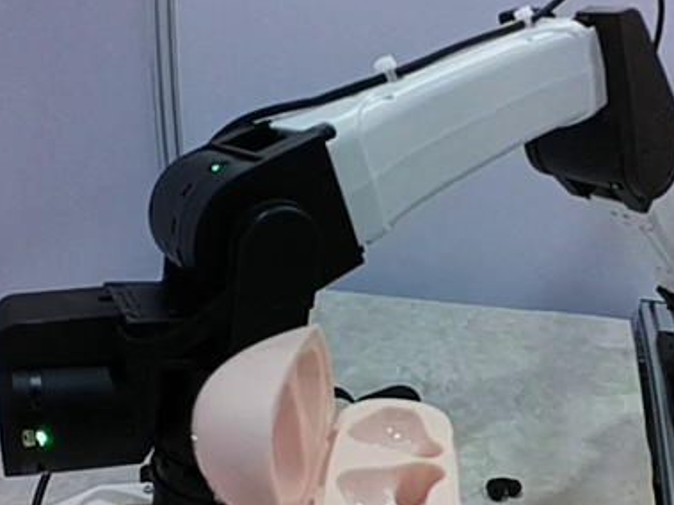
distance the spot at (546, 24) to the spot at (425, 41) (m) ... 0.499
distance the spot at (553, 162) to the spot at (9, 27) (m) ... 0.648
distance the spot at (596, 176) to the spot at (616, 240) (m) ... 0.459
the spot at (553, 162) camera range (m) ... 0.368
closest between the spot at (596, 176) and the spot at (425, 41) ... spot at (596, 176)
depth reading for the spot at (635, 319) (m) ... 0.764
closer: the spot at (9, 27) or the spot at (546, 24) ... spot at (546, 24)
